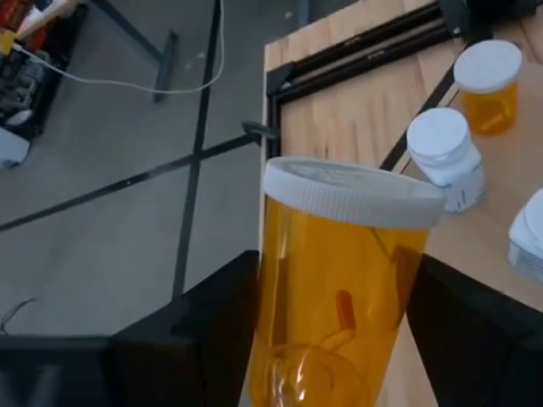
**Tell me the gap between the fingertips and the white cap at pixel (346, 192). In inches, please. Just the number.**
1.6

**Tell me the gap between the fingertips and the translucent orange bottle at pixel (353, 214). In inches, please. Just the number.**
1.5

